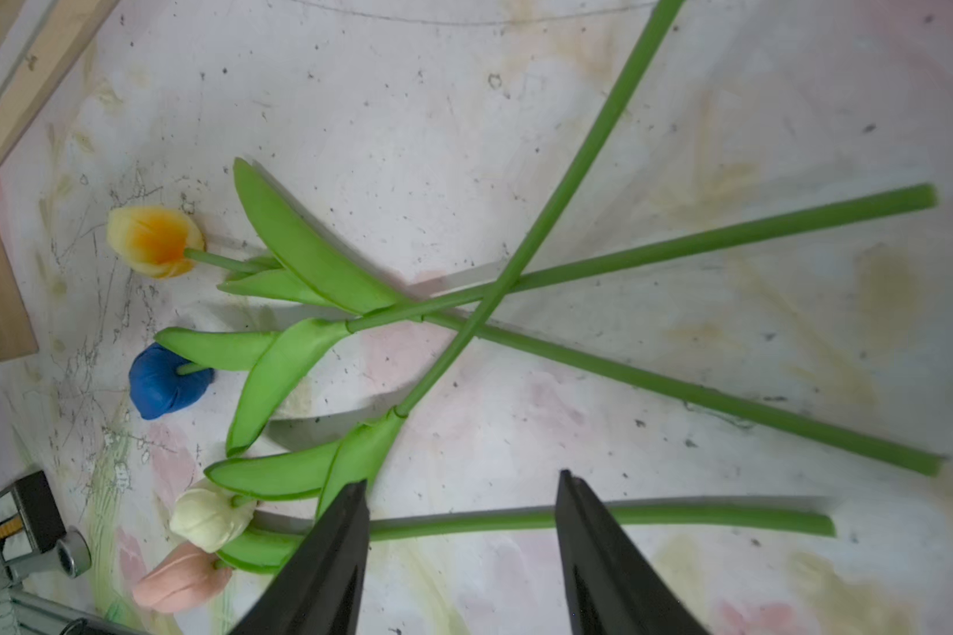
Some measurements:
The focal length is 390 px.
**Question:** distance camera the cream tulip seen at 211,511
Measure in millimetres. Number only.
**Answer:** 199

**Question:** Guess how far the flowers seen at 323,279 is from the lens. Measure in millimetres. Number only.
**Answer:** 156

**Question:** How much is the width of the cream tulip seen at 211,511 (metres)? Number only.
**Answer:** 0.038

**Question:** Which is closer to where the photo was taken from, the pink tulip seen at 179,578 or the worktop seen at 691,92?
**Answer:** worktop

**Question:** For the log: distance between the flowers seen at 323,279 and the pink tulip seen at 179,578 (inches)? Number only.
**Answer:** 7.8

